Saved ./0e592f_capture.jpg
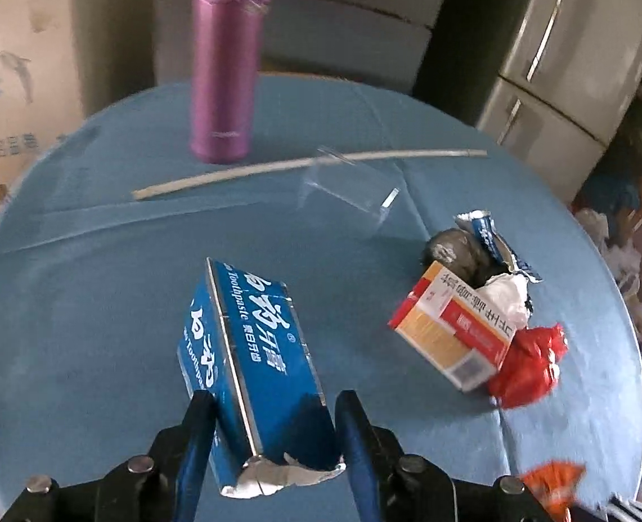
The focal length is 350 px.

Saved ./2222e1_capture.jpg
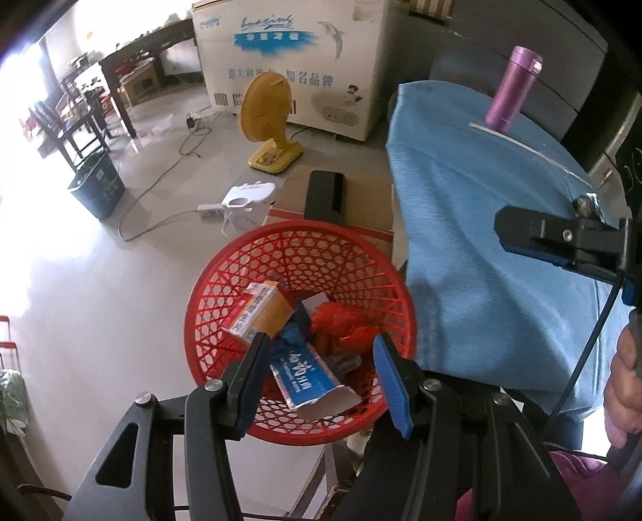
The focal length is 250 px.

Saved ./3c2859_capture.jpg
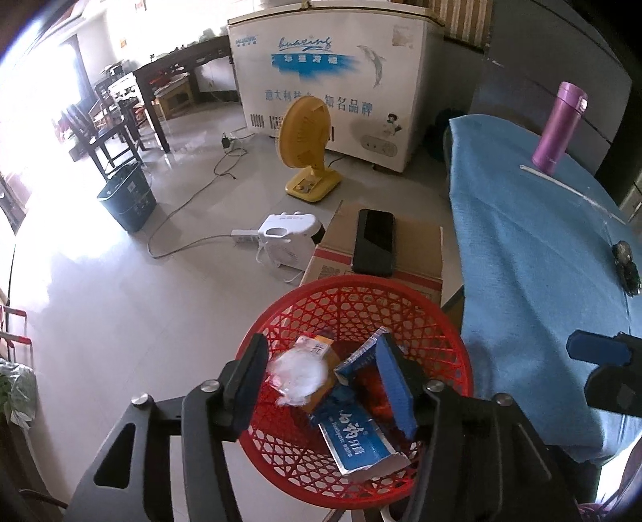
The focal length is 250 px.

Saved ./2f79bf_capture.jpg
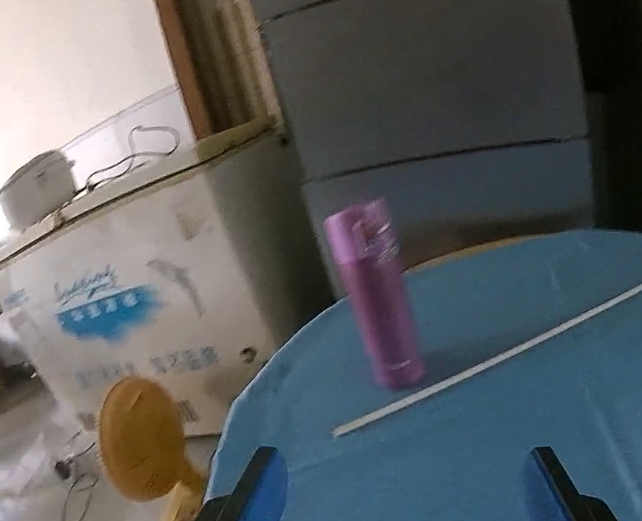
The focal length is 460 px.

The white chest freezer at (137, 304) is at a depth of 118.7 cm.
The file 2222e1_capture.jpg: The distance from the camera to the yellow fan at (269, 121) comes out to 85.8 cm.
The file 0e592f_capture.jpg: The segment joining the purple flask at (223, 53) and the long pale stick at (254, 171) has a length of 11.9 cm.
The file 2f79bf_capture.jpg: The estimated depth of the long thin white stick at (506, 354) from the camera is 49.2 cm.
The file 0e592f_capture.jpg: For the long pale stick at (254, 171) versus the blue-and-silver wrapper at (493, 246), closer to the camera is the blue-and-silver wrapper.
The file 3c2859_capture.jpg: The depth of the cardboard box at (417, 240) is 43.4 cm.
